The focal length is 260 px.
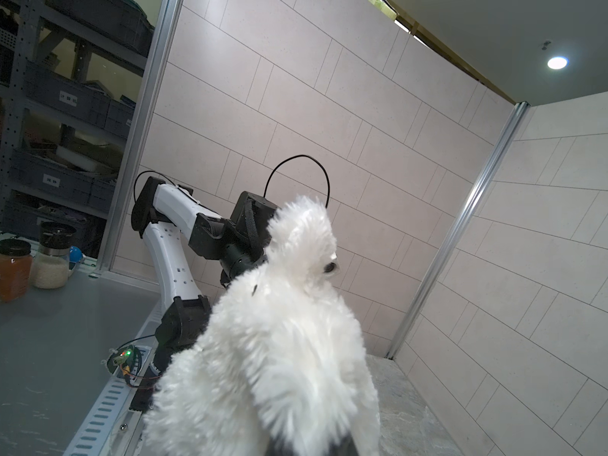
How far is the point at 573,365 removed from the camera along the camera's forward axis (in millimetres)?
542

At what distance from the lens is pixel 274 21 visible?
71.1cm

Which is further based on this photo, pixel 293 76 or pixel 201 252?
pixel 293 76

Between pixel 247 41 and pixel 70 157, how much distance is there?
5.700 feet

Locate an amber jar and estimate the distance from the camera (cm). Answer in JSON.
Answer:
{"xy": [8, 270], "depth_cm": 47.7}

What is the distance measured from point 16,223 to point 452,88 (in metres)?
2.363

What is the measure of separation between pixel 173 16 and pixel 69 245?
54.7 cm

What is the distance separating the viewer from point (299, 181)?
2.636 feet

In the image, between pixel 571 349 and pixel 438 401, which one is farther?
pixel 438 401

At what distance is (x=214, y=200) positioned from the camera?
2.472 ft

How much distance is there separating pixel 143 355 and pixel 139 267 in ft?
1.011

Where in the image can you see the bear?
(288, 335)

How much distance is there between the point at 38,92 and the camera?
146.8 centimetres

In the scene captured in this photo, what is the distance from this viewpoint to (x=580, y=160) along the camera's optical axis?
26.86 inches

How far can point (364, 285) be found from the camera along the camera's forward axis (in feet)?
3.042

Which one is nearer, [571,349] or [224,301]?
[224,301]

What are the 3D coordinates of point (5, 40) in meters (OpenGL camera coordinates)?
(-1.692, 1.000, -1.534)

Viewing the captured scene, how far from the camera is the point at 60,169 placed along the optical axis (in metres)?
1.548

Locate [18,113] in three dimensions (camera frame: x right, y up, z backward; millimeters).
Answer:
(-1585, 596, -1472)
